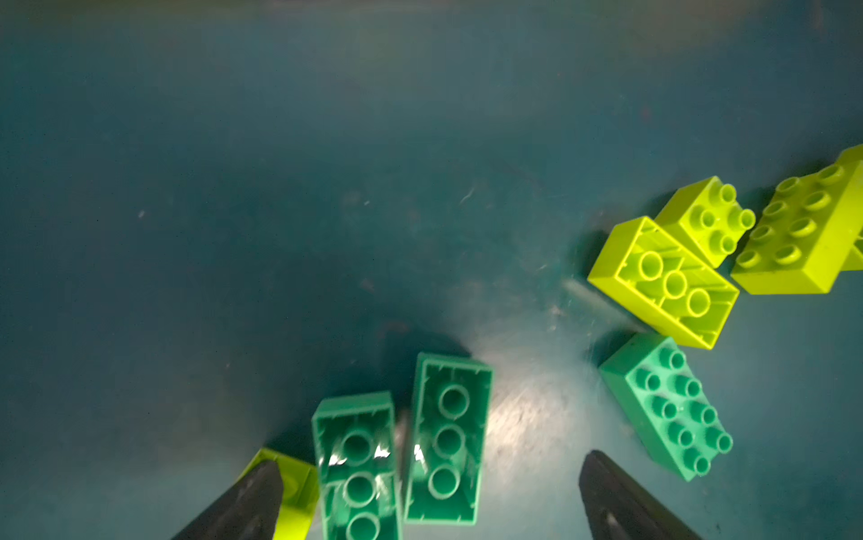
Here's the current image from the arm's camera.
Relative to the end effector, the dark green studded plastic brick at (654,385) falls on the right.
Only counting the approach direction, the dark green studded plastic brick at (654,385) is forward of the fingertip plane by 4.7 centimetres.
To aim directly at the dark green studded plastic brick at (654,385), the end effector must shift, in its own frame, down.
